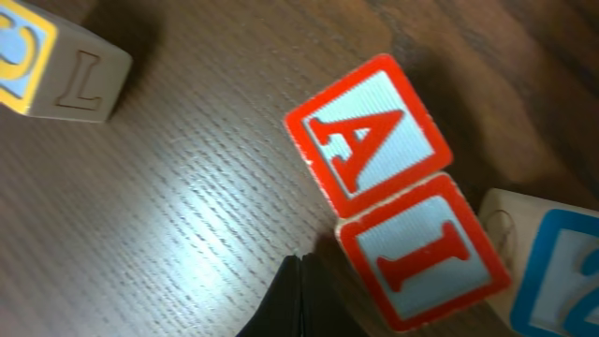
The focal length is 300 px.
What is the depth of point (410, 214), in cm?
7.0
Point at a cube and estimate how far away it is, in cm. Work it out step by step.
Position in the image: (63, 66)
Edge pixels: (31, 115), (69, 22)
Apparent size = sqrt((69 - 31)^2 + (115 - 22)^2) = 100 px
Actual size ≈ 3.1 cm
Distance = focal length * actual size / apparent size = 300 * 3.1 / 100 = 9.3 cm
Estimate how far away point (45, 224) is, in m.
0.130
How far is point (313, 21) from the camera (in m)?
0.101
